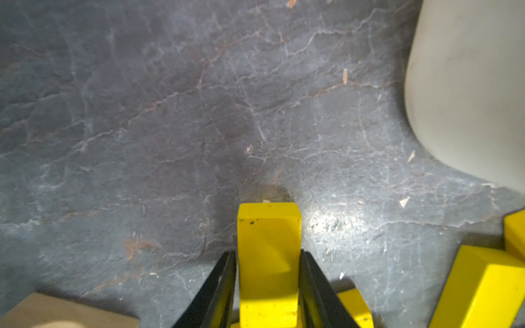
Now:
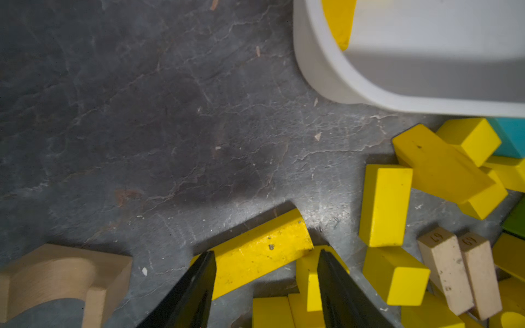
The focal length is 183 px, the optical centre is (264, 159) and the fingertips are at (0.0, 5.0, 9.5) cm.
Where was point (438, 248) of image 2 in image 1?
out of view
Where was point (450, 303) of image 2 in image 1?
out of view
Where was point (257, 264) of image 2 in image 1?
out of view
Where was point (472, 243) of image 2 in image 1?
out of view
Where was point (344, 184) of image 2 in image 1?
[425, 265]
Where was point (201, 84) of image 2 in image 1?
[256, 115]
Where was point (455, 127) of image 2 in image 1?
out of view
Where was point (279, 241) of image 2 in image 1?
out of view
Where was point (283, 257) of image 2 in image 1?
out of view
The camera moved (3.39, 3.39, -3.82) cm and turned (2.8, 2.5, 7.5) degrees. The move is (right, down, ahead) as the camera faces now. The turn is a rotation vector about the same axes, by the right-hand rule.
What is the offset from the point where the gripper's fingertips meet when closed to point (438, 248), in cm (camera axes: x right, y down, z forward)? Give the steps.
Same point in image 1: out of view, so can't triangulate
Estimated depth ≈ 15.3 cm
Right of the camera ≈ 14.6 cm
Down from the camera ≈ 7.0 cm
Offset = (right, down, depth) - fingertips = (14.6, 7.0, 15.3) - (0.0, 5.0, 9.5) = (14.6, 2.0, 5.8) cm
Between the fingers? no
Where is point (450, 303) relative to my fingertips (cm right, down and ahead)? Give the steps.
Same point in image 1: out of view, so can't triangulate
Estimated depth ≈ 16.3 cm
Right of the camera ≈ 16.6 cm
Down from the camera ≈ 12.1 cm
Offset = (right, down, depth) - fingertips = (16.6, 12.1, 16.3) - (0.0, 5.0, 9.5) = (16.6, 7.1, 6.8) cm
Between the fingers? no
